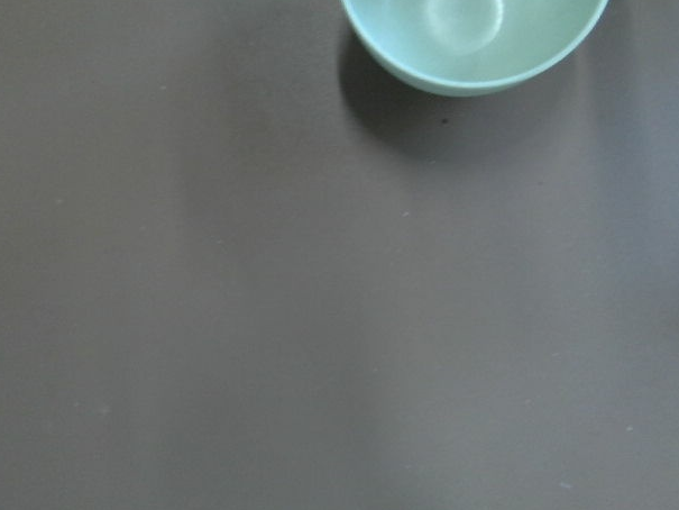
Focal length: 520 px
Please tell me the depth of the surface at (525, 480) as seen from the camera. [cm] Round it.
29 cm
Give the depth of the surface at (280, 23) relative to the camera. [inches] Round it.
12 in
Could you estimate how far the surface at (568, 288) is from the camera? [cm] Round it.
29 cm
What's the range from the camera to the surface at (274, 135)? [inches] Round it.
12 in
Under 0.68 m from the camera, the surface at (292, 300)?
yes
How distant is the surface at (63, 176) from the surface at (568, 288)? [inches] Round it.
12 in
